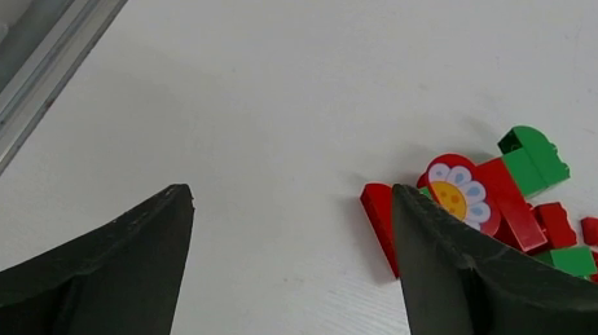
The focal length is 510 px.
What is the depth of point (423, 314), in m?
0.109
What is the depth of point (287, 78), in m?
0.400
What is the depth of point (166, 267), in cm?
12.6
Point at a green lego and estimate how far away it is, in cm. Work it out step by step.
Location: (527, 139)
Edge pixels: (513, 127), (549, 187)
Span in the image = sqrt((549 - 513)**2 + (187 - 127)**2) = 70 px
Physical span ~ 4.7 cm
Depth = focal length * physical span / span in the image = 510 * 4.7 / 70 = 34.2 cm
